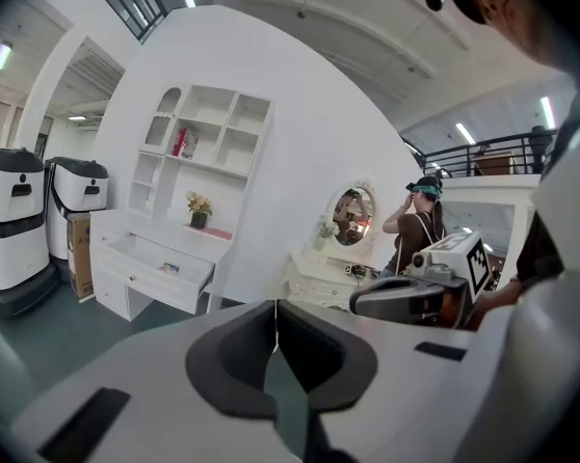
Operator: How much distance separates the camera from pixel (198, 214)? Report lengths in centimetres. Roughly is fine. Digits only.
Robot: 109
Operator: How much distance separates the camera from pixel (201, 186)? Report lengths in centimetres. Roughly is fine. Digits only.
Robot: 122
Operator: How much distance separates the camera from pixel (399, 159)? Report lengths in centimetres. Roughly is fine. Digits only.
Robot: 149
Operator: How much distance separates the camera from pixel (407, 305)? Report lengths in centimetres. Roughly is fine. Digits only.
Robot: 12
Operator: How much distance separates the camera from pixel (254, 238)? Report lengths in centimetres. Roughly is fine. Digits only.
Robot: 136
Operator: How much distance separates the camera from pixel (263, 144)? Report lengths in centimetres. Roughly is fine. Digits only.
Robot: 123
